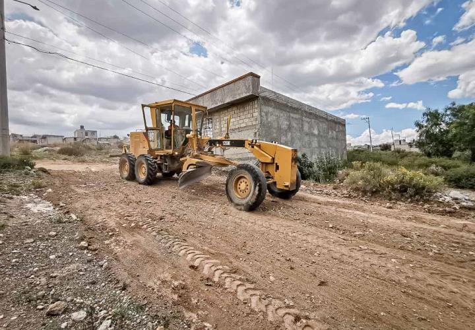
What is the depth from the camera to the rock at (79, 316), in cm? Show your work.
Edges: (70, 318), (86, 313)
True span across the view ≈ 13.5 cm
Apparent span = √((86 − 70)² + (318 − 313)²) = 17 px
Focal length ≈ 240 px
Distance = focal length × true span / apparent span = 240 × 13.5 / 17 = 190.6 cm
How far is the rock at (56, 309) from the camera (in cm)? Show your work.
Edges: (45, 313), (67, 303)
True span across the view ≈ 19.6 cm
Apparent span = √((67 − 45)² + (313 − 303)²) = 24 px
Distance = focal length × true span / apparent span = 240 × 19.6 / 24 = 196.0 cm
